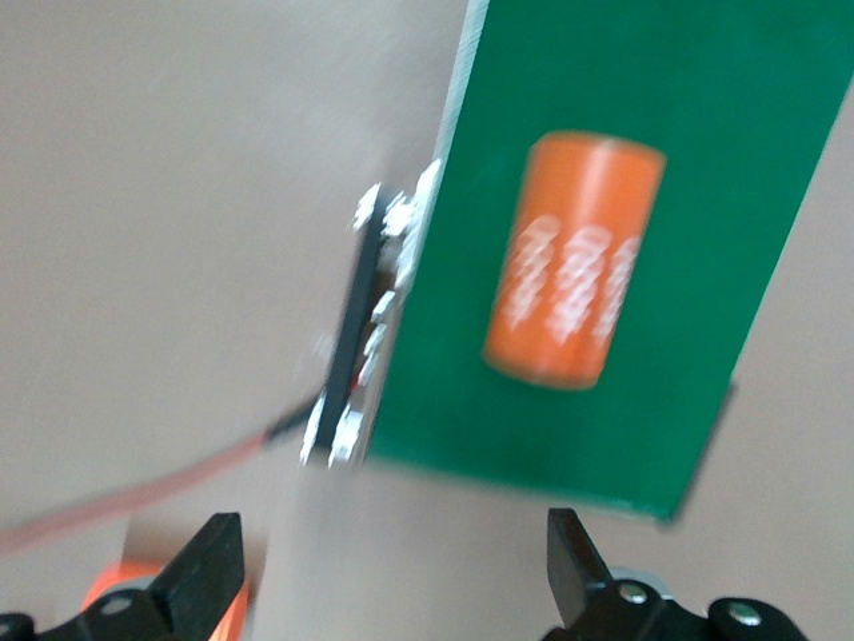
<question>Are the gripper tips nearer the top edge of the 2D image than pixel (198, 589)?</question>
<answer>Yes.</answer>
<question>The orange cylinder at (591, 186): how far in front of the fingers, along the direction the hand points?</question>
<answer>I'd say 3.4 centimeters.</answer>
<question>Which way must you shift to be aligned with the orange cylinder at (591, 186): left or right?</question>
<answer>Going by the photo, right.</answer>
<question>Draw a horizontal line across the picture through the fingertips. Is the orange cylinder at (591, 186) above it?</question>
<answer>Yes.</answer>
